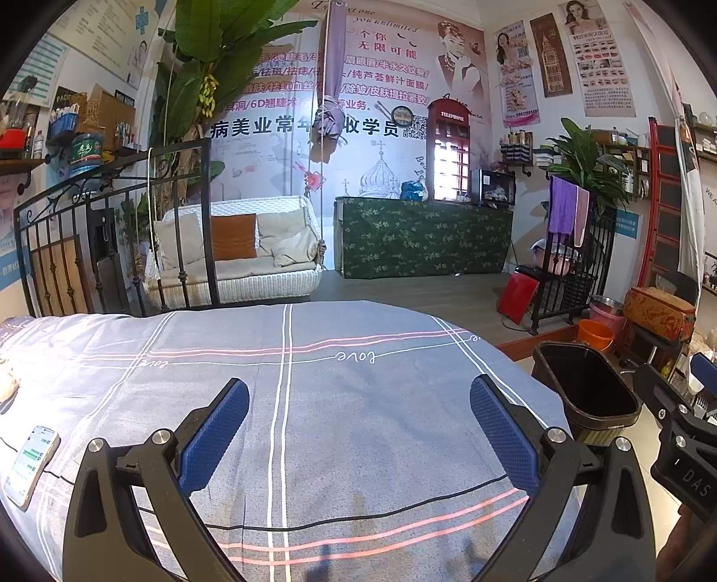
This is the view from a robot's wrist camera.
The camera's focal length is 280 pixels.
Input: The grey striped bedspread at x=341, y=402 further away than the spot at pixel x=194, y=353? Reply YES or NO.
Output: NO.
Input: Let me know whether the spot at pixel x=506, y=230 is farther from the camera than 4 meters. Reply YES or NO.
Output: NO.
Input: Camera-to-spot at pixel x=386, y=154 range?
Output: The spot at pixel x=386, y=154 is at a depth of 2.53 meters.
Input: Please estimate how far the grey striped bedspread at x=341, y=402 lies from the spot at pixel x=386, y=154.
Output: The grey striped bedspread at x=341, y=402 and the spot at pixel x=386, y=154 sit about 2.75 meters from each other.
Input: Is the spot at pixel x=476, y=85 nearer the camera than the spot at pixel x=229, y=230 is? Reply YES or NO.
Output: NO.
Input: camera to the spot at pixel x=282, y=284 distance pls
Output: The depth of the spot at pixel x=282, y=284 is 1.47 meters.
